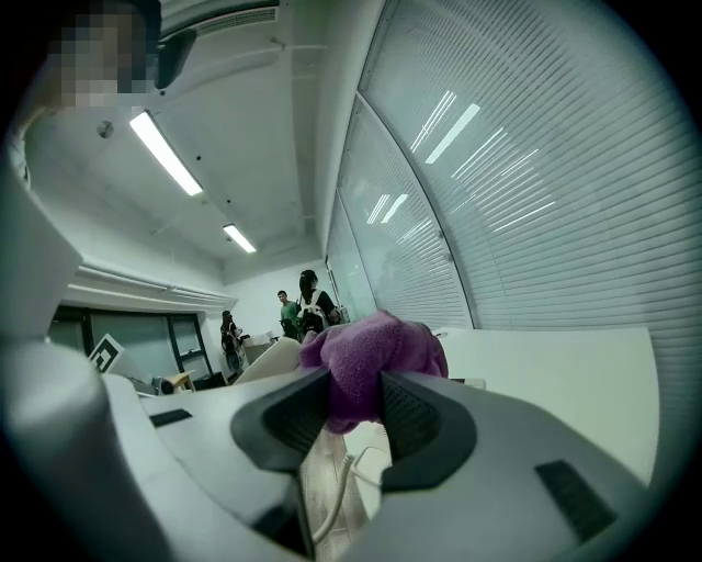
the point at (470, 314) distance to camera (feet): 2.0
measured depth of the point at (247, 289) (feet): 13.6
range to the point at (269, 164) (feet): 7.3
lens-to-point at (318, 143) distance (feet): 6.6
camera-to-point at (211, 283) distance (feet): 11.3
distance from camera to the point at (473, 188) (feet): 1.5
the point at (287, 166) depth value (feet): 7.9
